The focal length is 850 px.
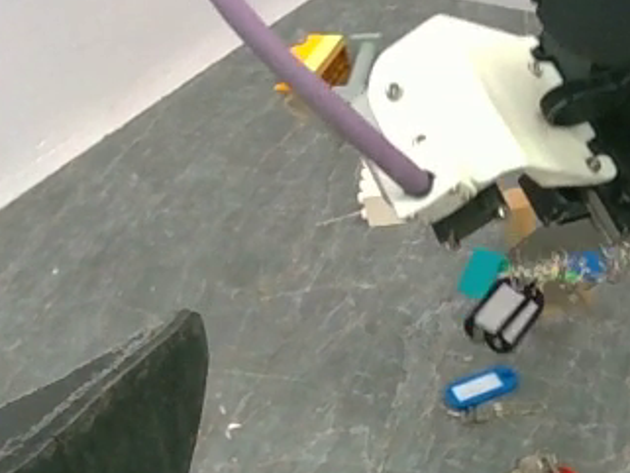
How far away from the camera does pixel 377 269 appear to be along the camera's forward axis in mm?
645

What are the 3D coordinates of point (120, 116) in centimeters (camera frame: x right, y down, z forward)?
(-19.3, -12.3, 90.1)

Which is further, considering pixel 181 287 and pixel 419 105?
pixel 181 287

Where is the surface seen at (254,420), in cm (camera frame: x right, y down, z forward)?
(-3.7, 11.9, 56.0)

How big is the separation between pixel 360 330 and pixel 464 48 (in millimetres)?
373

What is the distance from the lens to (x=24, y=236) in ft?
2.547

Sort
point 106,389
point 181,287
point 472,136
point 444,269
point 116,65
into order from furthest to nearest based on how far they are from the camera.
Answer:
point 116,65 > point 181,287 > point 444,269 > point 472,136 > point 106,389

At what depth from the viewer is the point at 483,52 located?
0.254 m

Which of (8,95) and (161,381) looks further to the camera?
(8,95)

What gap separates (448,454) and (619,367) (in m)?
0.124

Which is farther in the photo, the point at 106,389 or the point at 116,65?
the point at 116,65

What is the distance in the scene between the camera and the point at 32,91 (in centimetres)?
84.2

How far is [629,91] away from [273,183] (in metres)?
0.520

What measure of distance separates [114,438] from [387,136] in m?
0.161

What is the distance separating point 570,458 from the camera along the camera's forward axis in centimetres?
48.3

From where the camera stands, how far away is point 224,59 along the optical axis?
96.0 cm

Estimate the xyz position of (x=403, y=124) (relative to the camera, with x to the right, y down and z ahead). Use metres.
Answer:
(0.027, -0.034, 0.253)

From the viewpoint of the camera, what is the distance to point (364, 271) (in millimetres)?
648

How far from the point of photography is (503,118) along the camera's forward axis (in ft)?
0.793

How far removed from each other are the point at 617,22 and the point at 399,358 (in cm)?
40.8

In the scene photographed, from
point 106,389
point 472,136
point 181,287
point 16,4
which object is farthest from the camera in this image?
point 16,4

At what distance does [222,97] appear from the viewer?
2.945 ft

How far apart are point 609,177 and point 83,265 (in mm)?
543
